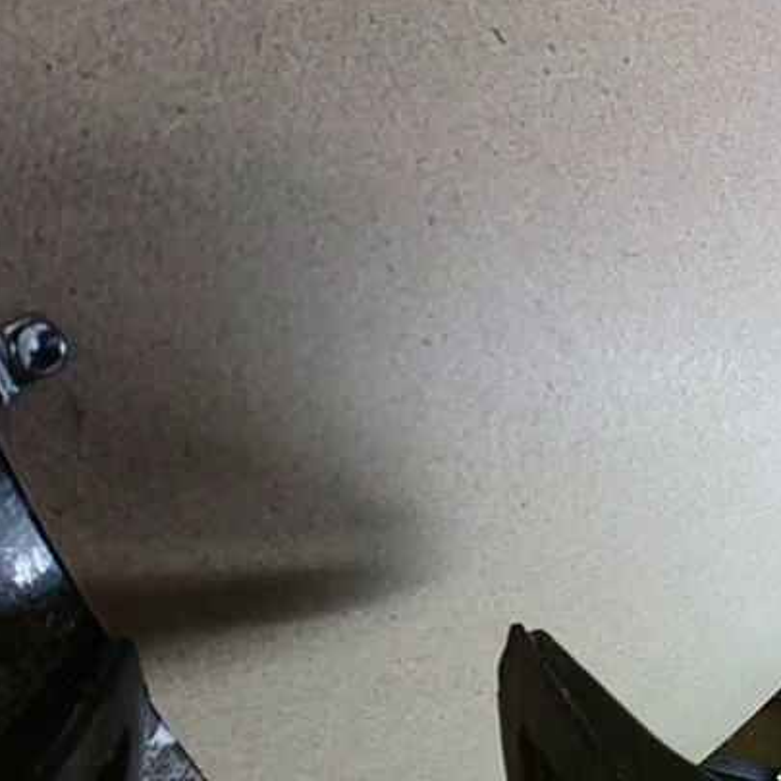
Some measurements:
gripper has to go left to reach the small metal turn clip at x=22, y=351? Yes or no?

yes

